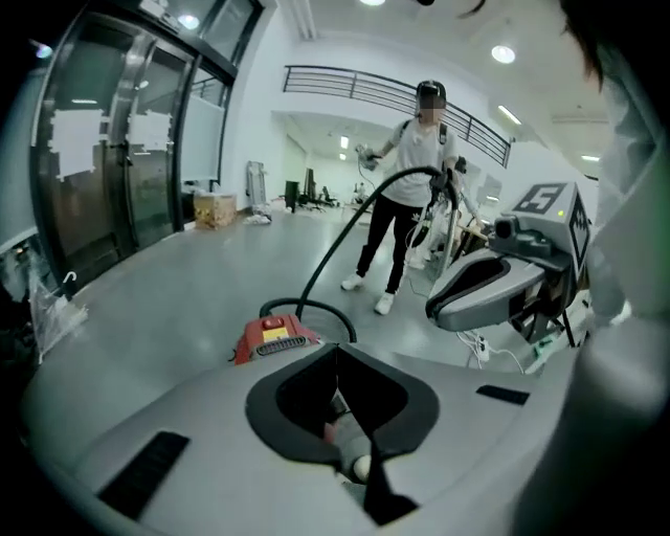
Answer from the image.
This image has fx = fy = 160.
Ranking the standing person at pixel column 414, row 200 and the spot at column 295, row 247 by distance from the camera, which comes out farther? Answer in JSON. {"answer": "spot at column 295, row 247"}
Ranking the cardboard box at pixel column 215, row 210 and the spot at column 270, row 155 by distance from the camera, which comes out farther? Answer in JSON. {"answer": "spot at column 270, row 155"}
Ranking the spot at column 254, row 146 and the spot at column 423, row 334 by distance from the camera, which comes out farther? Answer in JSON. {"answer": "spot at column 254, row 146"}
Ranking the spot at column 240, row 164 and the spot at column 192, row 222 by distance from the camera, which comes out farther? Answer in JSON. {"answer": "spot at column 240, row 164"}
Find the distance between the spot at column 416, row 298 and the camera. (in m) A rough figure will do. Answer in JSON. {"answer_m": 1.5}
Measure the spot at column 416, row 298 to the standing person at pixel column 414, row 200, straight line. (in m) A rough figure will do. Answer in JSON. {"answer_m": 1.0}
